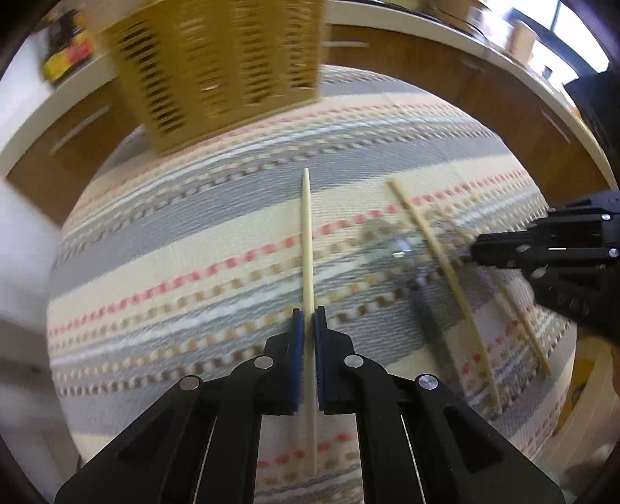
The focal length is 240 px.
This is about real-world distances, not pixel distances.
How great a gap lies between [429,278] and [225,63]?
0.217 metres

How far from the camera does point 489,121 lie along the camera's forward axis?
2.165ft

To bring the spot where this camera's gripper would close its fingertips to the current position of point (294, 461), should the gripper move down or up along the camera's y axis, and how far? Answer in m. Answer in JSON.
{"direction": "down", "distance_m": 0.078}

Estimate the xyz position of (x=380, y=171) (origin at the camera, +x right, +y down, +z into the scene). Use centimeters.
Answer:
(5.4, -6.6, 17.0)

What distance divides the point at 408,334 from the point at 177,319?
13.6 cm

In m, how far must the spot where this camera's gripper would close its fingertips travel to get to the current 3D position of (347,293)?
0.026

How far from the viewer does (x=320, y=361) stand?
85 mm

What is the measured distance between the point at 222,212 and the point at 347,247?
86 mm

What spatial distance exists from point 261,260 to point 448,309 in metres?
0.121

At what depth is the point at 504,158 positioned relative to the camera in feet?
0.655

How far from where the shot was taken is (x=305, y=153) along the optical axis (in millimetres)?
174

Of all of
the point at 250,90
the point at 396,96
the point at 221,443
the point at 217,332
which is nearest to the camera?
the point at 221,443

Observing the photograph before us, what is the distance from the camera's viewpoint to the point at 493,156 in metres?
0.197

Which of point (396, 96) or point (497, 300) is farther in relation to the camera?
point (396, 96)

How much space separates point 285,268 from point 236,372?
0.243ft

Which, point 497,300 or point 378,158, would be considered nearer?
point 497,300

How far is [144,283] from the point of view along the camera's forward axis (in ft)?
0.425

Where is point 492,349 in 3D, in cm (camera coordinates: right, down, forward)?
(12.5, 6.3, 11.9)

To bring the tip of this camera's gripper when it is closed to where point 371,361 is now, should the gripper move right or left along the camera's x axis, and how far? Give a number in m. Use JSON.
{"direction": "right", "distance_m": 0.022}

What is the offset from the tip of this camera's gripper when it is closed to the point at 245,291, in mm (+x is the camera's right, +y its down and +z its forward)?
(-37, -15, 1)

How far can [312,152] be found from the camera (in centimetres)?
17.5

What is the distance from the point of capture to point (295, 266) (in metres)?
0.139

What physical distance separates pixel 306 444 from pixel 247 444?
0.079m

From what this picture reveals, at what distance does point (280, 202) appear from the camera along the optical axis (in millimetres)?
156

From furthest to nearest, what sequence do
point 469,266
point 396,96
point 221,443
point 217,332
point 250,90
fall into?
point 396,96 → point 250,90 → point 469,266 → point 217,332 → point 221,443

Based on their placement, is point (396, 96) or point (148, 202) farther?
point (396, 96)

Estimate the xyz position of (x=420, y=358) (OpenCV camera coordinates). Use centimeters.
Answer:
(6.4, 5.9, 11.9)
